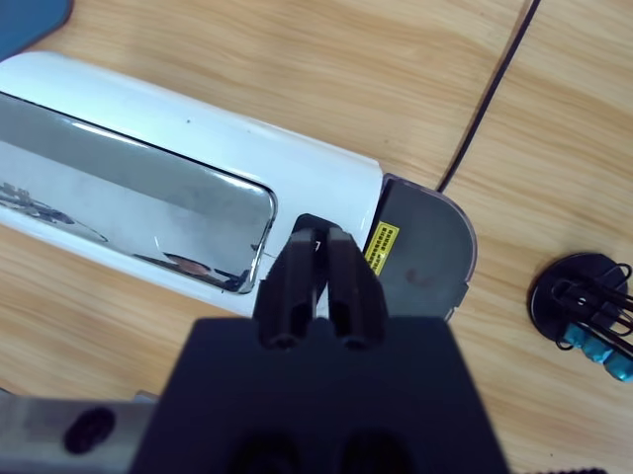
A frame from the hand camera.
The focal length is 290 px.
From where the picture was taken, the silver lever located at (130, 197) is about 0.123 m away.
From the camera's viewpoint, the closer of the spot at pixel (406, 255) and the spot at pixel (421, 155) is the spot at pixel (406, 255).
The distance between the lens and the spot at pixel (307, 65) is 0.305 m.
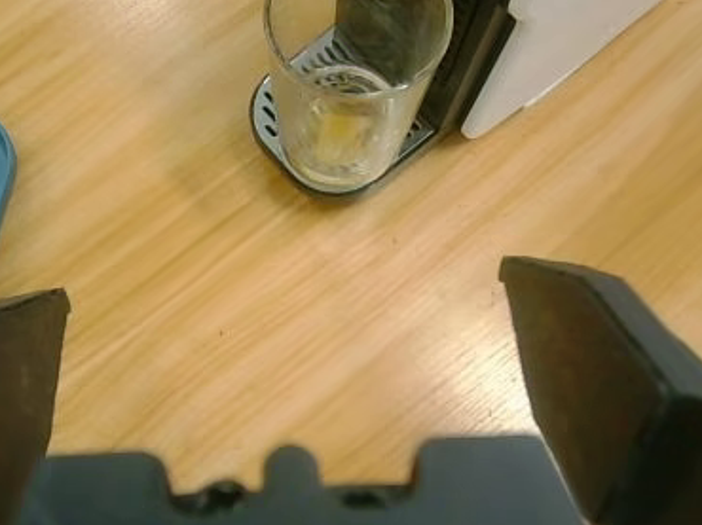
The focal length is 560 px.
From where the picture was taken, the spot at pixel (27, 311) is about 0.097 m away.
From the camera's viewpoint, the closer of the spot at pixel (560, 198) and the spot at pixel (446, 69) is the spot at pixel (446, 69).
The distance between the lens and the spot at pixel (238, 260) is 0.306 m.
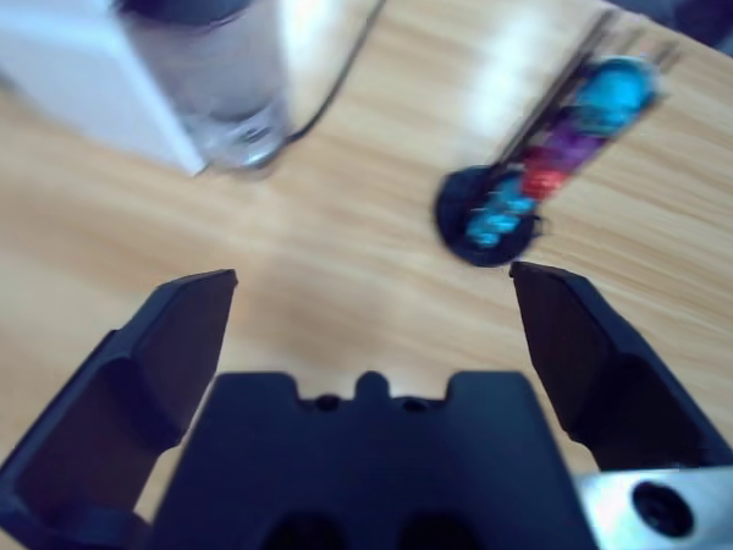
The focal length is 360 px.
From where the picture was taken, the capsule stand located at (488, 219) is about 0.308 m away.
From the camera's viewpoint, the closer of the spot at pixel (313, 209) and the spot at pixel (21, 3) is the spot at pixel (21, 3).
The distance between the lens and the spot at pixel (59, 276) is 0.329 m.
